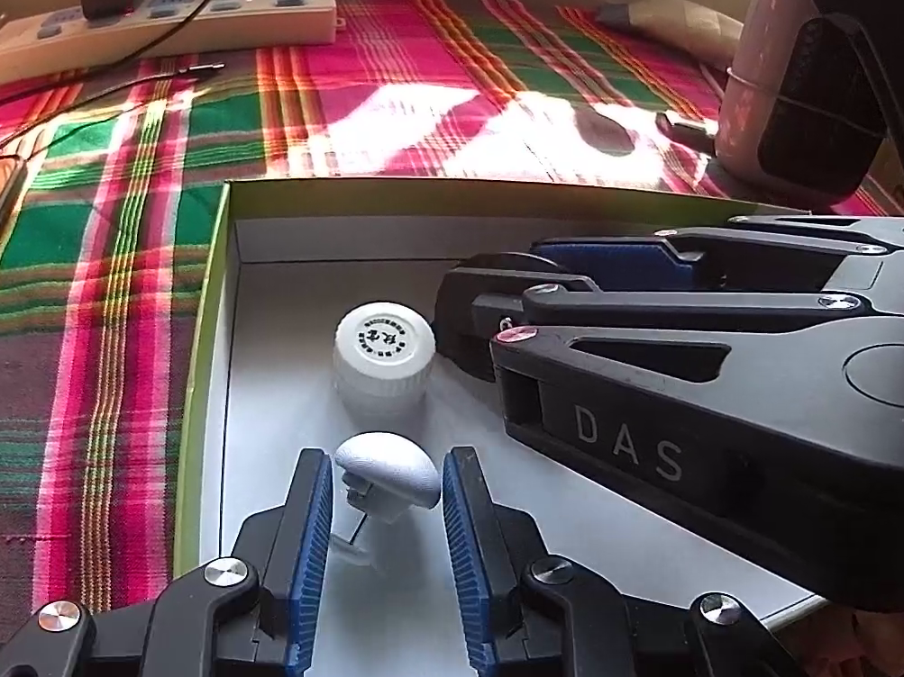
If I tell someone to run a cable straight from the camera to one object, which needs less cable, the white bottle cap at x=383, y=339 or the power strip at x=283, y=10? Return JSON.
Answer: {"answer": "the white bottle cap"}
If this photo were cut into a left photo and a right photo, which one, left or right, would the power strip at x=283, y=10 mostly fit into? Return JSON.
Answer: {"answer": "left"}
